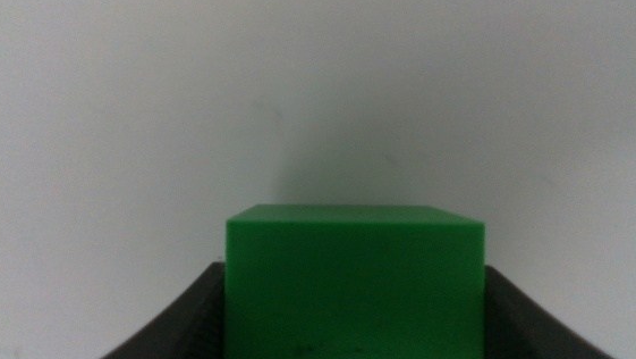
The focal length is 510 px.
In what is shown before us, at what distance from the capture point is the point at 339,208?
134 millimetres

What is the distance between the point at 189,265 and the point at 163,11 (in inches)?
2.89

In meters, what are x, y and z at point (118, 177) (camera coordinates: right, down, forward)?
(-0.058, 0.000, 0.148)

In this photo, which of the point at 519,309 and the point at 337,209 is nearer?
the point at 519,309

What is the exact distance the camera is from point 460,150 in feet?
0.497

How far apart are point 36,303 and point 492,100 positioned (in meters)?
0.145

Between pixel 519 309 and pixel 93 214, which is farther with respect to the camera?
pixel 93 214

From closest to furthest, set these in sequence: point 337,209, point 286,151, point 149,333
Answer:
point 149,333
point 337,209
point 286,151

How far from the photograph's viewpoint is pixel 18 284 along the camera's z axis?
147 millimetres

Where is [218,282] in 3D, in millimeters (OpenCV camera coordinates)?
(-21, 21, 107)

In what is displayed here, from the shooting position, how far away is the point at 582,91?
15.2 centimetres

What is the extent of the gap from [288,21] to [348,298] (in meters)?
0.087

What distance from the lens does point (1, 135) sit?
0.146 m

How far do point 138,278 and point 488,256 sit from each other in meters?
0.103

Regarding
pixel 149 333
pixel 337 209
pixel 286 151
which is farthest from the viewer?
pixel 286 151

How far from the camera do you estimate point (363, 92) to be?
0.491 ft

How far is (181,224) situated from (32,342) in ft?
0.180

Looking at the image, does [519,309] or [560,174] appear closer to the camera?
[519,309]

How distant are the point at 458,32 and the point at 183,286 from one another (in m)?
0.109

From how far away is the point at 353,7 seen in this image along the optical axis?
0.149 metres

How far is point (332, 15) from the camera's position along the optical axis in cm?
14.9

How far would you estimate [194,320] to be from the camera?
9.1 centimetres

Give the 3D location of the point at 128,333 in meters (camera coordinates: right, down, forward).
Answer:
(-0.055, 0.045, 0.149)
